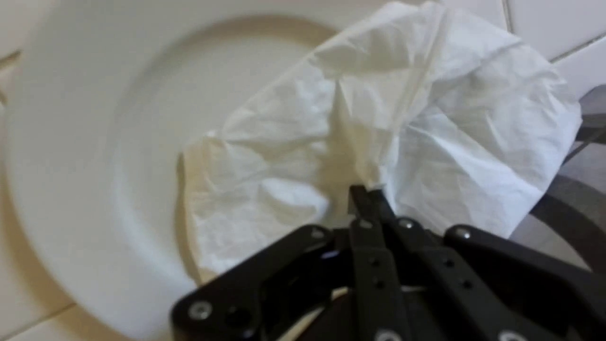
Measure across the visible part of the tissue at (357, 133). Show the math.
Real span: about 18.9 cm
Edges: (185, 160), (576, 101)
Apparent span = sqrt((576 - 185)^2 + (160 - 101)^2) = 395 px
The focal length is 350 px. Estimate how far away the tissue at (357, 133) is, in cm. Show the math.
Distance = focal length * real span / apparent span = 350 * 18.9 / 395 = 16.7 cm
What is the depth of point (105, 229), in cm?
16.4
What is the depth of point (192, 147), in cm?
16.4
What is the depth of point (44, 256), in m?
0.157
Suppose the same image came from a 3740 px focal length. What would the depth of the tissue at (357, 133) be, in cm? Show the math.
Distance = focal length * real span / apparent span = 3740 * 18.9 / 395 = 179.0 cm
